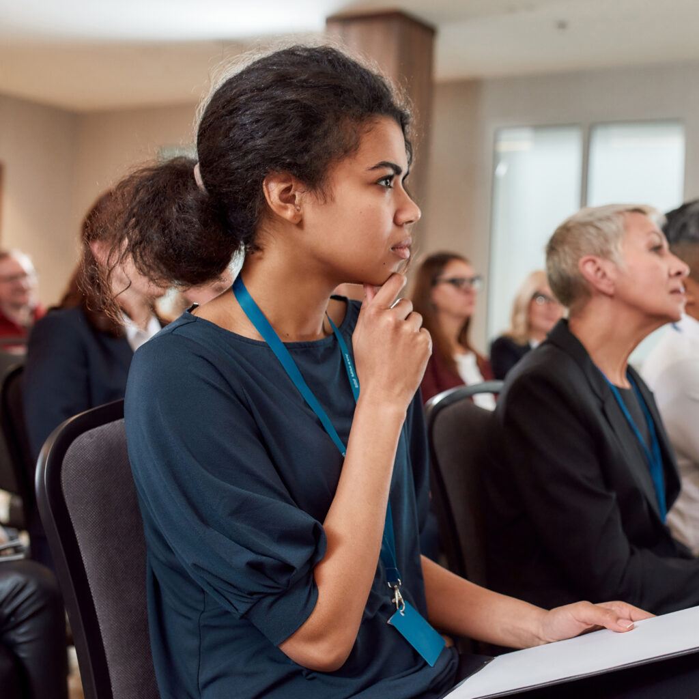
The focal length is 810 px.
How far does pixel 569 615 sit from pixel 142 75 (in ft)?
26.4

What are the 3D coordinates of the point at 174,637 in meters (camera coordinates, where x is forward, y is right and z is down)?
(1.02, -0.22, 0.36)

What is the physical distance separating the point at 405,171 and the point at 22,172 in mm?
9144

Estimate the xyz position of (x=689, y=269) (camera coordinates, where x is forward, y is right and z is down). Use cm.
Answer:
(203, 85, -20)

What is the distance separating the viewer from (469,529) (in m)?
1.62

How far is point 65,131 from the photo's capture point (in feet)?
31.9

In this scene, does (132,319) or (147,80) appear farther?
(147,80)

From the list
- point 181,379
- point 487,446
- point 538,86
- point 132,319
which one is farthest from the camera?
point 538,86

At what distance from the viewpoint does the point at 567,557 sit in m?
1.50

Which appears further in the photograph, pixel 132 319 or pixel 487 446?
pixel 487 446

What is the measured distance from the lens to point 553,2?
5.74 metres

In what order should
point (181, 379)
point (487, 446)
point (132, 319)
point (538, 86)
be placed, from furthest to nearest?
1. point (538, 86)
2. point (487, 446)
3. point (132, 319)
4. point (181, 379)

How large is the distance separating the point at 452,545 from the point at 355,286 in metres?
0.65

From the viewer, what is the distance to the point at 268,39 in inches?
47.8

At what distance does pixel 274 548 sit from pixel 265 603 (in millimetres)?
66

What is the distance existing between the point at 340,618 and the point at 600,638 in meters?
0.34

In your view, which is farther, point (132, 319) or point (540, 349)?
point (540, 349)

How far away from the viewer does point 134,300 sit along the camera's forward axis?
63.3 inches

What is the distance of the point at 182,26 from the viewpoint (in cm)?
669

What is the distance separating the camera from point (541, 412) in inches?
60.9

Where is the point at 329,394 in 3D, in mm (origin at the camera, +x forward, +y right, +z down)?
(1102, -27, 61)

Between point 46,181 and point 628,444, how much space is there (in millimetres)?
9143

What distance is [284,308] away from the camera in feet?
3.64
